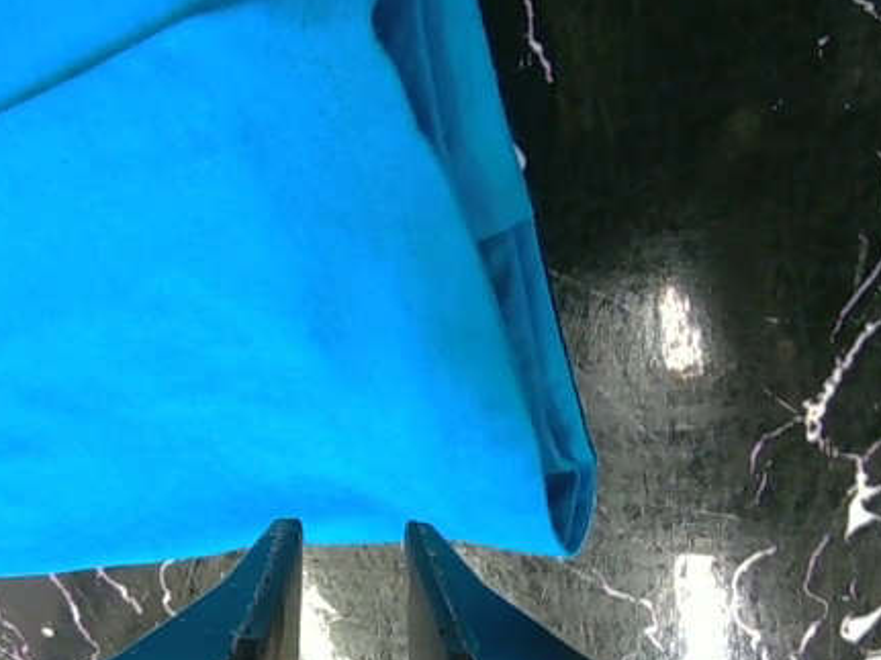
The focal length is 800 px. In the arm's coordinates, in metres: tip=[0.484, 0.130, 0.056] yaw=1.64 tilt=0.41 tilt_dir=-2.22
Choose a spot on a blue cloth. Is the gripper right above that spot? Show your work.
Blue cloth: pixel (117, 250)
Going straight down, the gripper lands at: (402, 433)
Offset right in the picture ≈ -0.065 m
Offset up in the picture ≈ 0.035 m
Picture right, in the arm's axes = (cos(yaw), sin(yaw)) = (cos(1.64), sin(1.64)) = (-0.069, 0.998)
Picture up, in the arm's axes = (-sin(yaw), cos(yaw)) = (-0.998, -0.069)
Move = offset right * picture right + offset up * picture up = -0.065 * (-0.069, 0.998) + 0.035 * (-0.998, -0.069) = (-0.030, -0.067) m
Goal = tip + move = (0.484, 0.130) + (-0.030, -0.067) = (0.454, 0.063) m
Length of the move = sqrt((-0.030)^2 + (-0.067)^2) = 0.073 m
Lined up (within 0.02 m)? 0.073 >= 0.02, so no
